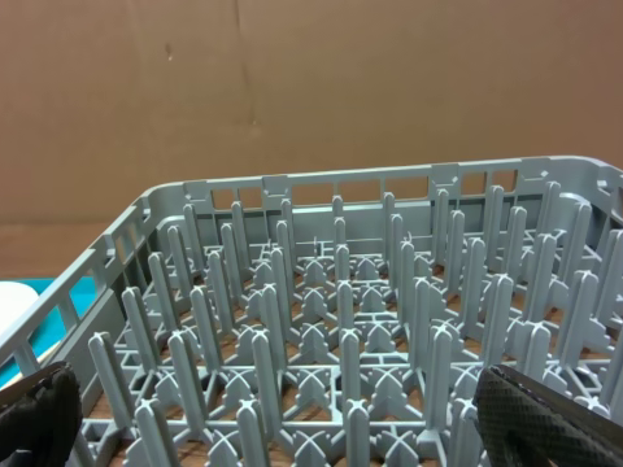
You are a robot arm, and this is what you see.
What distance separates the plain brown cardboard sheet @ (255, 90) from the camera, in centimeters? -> It's about 55.3 cm away.
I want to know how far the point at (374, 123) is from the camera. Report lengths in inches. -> 22.2 in or so.
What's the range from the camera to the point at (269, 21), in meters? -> Maybe 0.518 m.
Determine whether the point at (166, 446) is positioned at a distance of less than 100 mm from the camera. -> no
